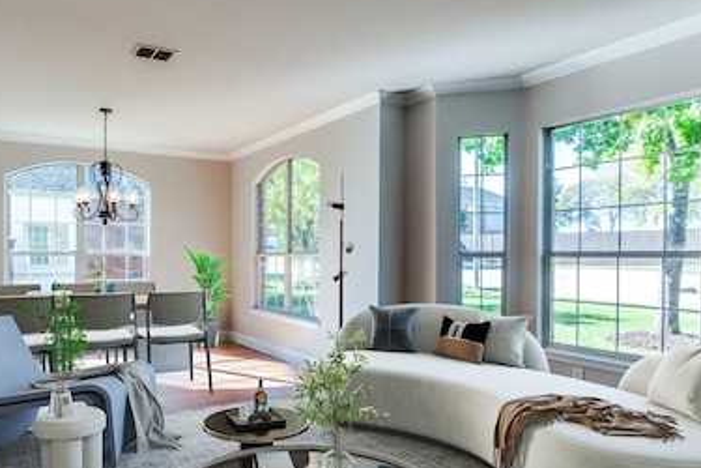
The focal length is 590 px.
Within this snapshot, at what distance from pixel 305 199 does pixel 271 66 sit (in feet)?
7.99

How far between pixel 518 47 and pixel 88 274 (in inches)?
212

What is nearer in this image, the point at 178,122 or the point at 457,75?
the point at 457,75

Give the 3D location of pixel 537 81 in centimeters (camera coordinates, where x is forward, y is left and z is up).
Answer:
(509, -149, 122)

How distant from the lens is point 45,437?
263cm

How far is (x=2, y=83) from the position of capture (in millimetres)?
4797

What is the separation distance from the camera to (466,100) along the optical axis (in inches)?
208

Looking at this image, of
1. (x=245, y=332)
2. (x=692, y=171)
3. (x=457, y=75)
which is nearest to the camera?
(x=692, y=171)

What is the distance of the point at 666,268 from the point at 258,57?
322 cm

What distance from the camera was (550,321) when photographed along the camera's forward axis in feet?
16.2

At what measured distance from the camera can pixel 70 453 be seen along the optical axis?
269cm

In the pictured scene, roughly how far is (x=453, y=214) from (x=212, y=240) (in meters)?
4.09

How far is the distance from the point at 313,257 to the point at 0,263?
376cm

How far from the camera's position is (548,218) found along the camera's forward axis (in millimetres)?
5021

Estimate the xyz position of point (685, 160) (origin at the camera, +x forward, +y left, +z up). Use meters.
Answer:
(4.20, -2.18, 0.47)

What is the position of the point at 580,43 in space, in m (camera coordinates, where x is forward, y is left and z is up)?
(4.42, -1.57, 1.30)

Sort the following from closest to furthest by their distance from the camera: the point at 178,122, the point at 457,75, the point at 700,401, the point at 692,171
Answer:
1. the point at 700,401
2. the point at 692,171
3. the point at 457,75
4. the point at 178,122

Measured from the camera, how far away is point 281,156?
23.4 feet

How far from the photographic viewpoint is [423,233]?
5.40 metres

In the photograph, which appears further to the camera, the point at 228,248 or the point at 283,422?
the point at 228,248

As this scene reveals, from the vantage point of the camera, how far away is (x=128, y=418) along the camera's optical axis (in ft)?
11.2

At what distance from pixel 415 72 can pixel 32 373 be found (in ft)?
11.9
